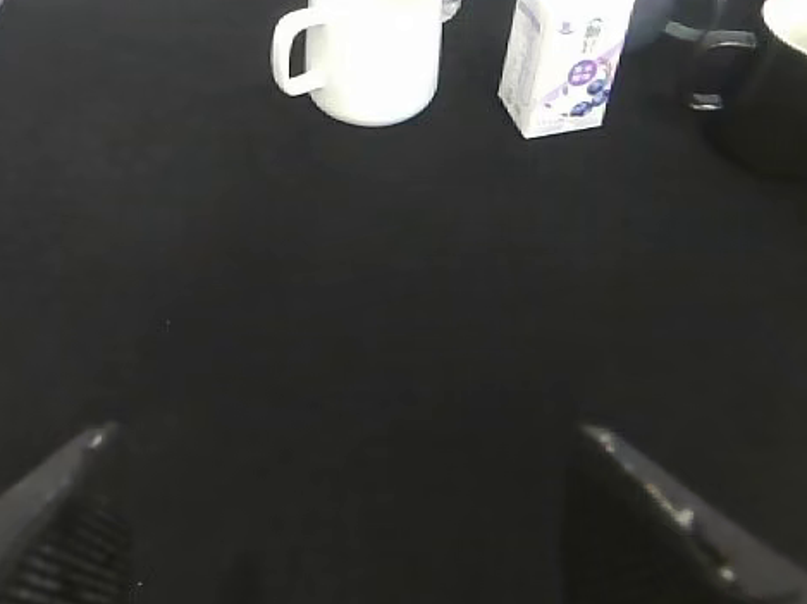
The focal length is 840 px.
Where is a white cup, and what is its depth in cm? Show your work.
Position in the image: (369, 23)
Opposite edges: (275, 26), (440, 40)
Span in the image = sqrt((440 - 275)**2 + (40 - 26)**2) = 166 px
Real span ~ 10.4 cm
Depth = focal length * real span / span in the image = 840 * 10.4 / 166 = 52.6 cm
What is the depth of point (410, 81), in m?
0.532
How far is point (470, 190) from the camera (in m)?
0.515
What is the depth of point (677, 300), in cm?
45.9
